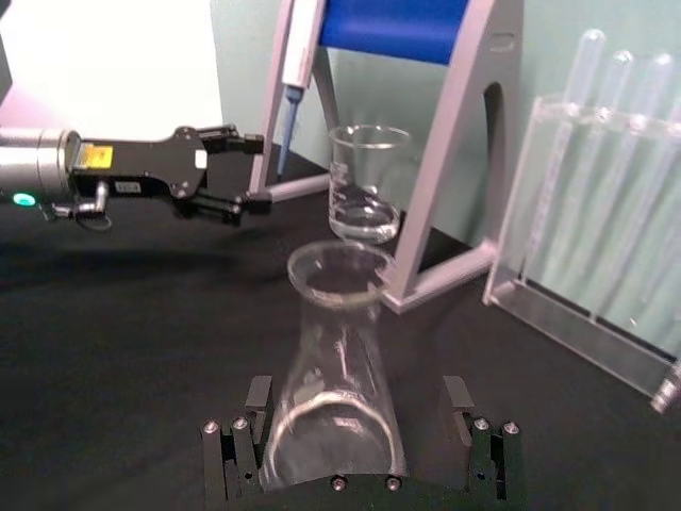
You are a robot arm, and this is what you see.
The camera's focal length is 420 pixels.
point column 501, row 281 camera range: 0.40 m.
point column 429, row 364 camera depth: 0.33 m.
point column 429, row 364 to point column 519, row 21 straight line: 0.27 m.
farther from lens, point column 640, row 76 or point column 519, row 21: Point column 519, row 21.
